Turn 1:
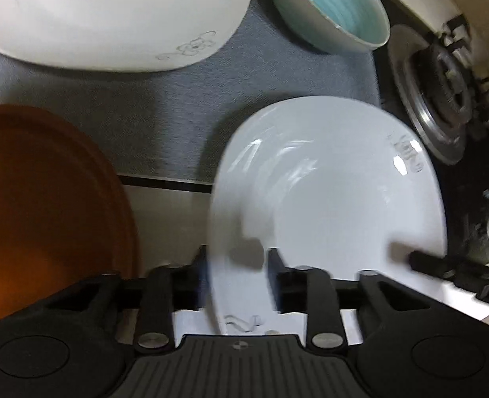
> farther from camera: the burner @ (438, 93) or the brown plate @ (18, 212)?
The burner.
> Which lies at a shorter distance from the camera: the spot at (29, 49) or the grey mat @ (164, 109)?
The spot at (29, 49).
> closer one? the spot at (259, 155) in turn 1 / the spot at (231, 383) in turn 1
The spot at (231, 383) in turn 1.
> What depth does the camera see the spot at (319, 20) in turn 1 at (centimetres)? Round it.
18 centimetres.
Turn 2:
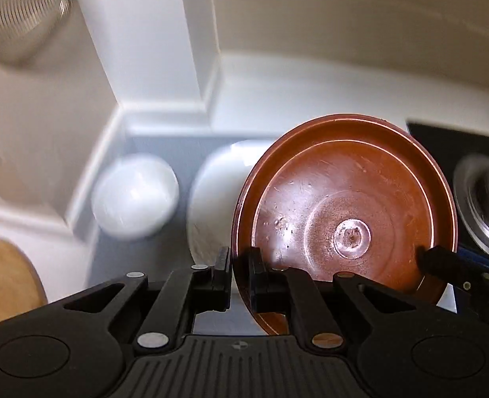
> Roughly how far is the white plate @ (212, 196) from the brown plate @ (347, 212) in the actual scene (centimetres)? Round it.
25 centimetres.
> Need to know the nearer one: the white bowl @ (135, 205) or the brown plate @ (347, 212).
The brown plate.
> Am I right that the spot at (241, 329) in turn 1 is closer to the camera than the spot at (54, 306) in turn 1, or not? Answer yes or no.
No.
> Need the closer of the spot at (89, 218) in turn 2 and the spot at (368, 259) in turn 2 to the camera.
The spot at (368, 259) in turn 2.
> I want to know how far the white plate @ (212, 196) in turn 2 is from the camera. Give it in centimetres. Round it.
40 centimetres.
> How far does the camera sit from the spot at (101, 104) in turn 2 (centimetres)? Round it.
40 centimetres.
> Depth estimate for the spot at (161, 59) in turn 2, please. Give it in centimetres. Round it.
38 centimetres.
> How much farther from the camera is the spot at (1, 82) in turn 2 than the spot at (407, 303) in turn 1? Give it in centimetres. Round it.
13 centimetres.
